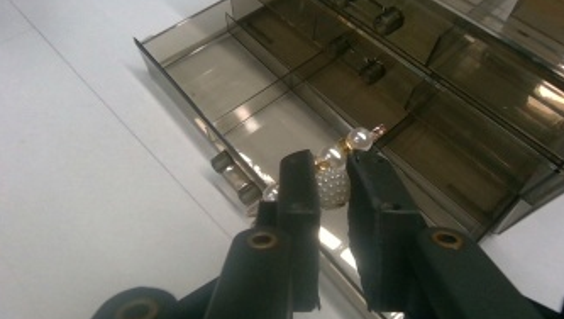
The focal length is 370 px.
Tell me the distance between the camera and the spot at pixel (444, 179). I need it in cm. Say it as you would aloud. twenty-two centimetres
How far from the camera would you say the small pearl-studded ornament @ (332, 180) is in cm? Say it as you would aloud. ten centimetres
In the actual world, the small pearl-studded ornament @ (332, 180) is how far from the spot at pixel (444, 179) in cm? Say it as you would aloud. fifteen centimetres
What depth does the camera see the spot at pixel (363, 104) at in cm? Say it as you would aloud. twenty-four centimetres
Of the spot at pixel (249, 168) and the spot at pixel (51, 67), which lies nearer to the camera? the spot at pixel (249, 168)
